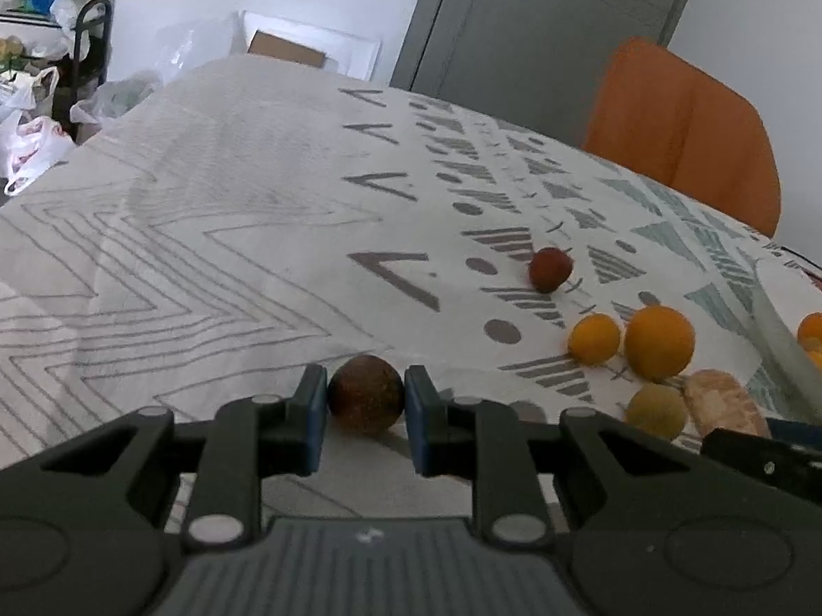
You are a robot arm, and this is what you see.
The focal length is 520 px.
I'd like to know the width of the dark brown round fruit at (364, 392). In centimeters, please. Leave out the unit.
2.2
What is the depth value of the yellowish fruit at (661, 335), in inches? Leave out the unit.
8.8
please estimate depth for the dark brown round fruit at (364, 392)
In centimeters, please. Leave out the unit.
13.8
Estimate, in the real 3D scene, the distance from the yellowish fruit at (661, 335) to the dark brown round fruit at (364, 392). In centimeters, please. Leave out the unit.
16.8
